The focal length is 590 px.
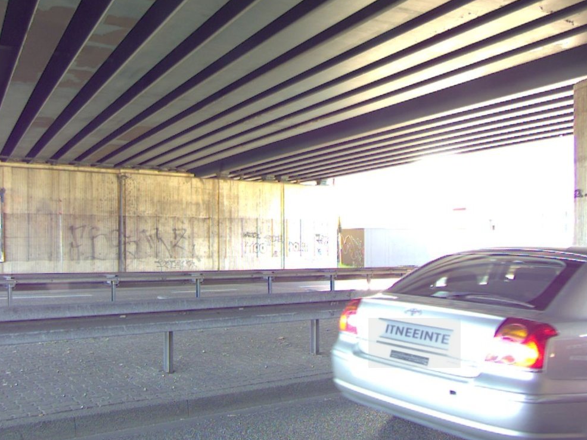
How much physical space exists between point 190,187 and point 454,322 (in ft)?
86.2

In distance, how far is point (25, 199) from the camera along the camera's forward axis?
23.7 m

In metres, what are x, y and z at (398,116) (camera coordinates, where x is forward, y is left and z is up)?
(19.74, -3.23, 3.16)

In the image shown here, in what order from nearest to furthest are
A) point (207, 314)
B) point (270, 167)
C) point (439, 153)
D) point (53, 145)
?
point (207, 314)
point (53, 145)
point (439, 153)
point (270, 167)

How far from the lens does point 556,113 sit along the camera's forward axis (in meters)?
19.9

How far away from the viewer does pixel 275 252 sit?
107ft

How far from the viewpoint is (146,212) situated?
2756 cm

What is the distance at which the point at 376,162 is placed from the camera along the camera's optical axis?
31434mm

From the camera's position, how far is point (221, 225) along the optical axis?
99.8ft

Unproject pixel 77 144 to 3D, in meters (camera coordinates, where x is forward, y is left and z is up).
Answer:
(22.17, 8.47, 2.90)

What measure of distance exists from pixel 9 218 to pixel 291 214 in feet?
51.0

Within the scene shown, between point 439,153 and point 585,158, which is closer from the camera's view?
point 585,158

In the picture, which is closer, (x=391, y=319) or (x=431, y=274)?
(x=391, y=319)

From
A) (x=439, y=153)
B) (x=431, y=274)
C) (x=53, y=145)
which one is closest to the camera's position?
(x=431, y=274)

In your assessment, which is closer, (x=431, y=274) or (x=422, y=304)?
(x=422, y=304)

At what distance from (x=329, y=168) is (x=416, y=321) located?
29231 millimetres

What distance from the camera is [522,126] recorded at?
21.9 m

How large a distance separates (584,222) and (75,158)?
67.3 feet

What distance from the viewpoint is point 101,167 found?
26.2 m

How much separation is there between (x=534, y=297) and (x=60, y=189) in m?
24.0

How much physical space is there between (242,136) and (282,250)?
11977 millimetres

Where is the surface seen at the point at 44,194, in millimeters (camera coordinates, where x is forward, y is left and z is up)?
(24310, 10839, 1097)

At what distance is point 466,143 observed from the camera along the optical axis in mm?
25318
